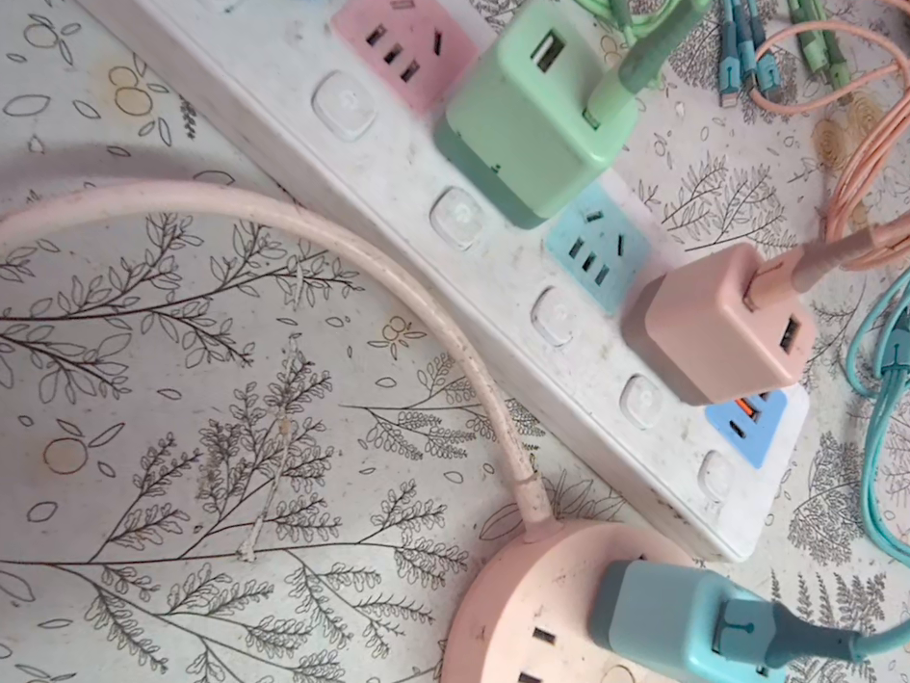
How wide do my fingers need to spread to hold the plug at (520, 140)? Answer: Width-wise, the plug at (520, 140) comes in at 4.9 centimetres.
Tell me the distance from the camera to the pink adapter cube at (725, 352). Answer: The camera is separated from the pink adapter cube at (725, 352) by 19.7 centimetres.
